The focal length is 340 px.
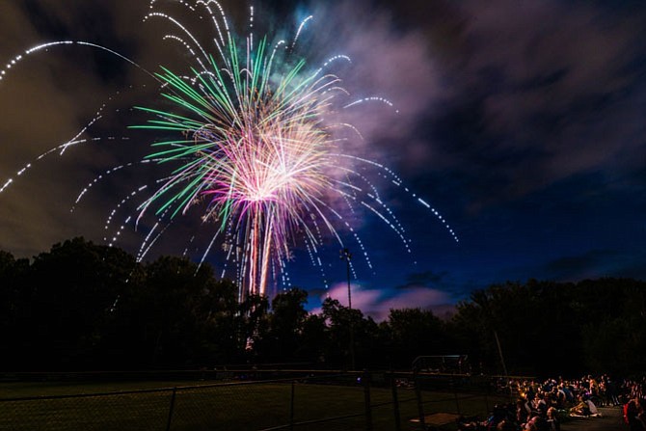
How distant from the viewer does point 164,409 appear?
15023 millimetres

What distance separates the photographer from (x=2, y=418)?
12.2 meters

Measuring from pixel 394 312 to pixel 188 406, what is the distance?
54666 mm

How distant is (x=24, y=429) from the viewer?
10680mm

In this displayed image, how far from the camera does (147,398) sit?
61.3ft

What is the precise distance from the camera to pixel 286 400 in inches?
743

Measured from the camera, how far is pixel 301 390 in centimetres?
2427

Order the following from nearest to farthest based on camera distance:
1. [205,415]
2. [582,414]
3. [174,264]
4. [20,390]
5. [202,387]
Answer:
[202,387] < [205,415] < [582,414] < [20,390] < [174,264]

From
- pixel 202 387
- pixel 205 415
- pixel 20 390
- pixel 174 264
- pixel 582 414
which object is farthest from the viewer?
pixel 174 264

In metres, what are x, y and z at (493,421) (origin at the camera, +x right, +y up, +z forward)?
(5.07, -6.14, 10.15)

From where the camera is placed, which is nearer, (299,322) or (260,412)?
(260,412)

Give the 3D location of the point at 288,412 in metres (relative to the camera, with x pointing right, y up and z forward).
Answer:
(-1.50, -8.60, 14.91)

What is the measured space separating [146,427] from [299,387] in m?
16.8

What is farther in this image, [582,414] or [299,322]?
[299,322]

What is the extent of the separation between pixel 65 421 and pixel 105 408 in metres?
2.68

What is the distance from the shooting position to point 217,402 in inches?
662

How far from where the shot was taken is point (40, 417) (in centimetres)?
1269

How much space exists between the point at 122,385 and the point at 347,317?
111 feet

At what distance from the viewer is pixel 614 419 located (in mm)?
15289

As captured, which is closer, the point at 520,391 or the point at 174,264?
the point at 520,391

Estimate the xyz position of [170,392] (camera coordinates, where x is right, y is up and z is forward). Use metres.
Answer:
(-9.26, -10.75, 20.66)

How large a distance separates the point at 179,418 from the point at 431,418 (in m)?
9.50

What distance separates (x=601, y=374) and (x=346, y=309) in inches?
1337
